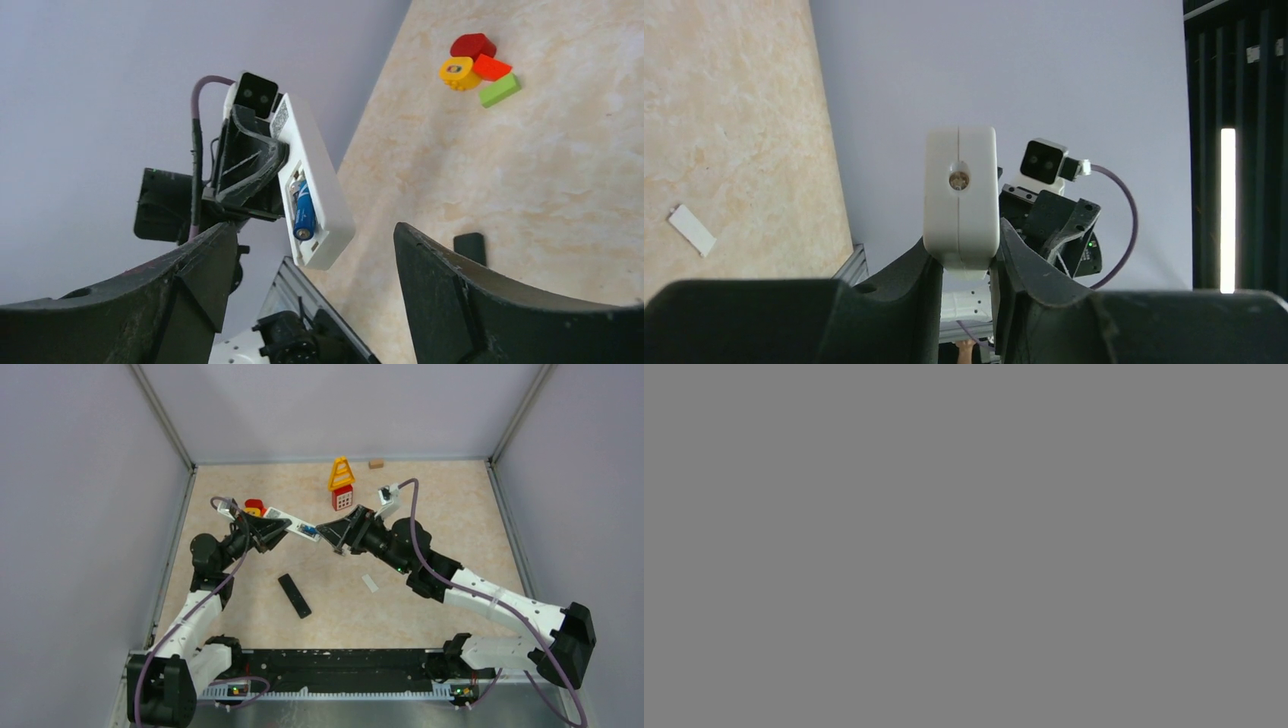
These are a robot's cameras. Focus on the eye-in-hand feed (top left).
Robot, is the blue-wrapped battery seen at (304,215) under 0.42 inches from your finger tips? no
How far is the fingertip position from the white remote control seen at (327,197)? Right now, the white remote control seen at (327,197) is 1 inch from the gripper tips.
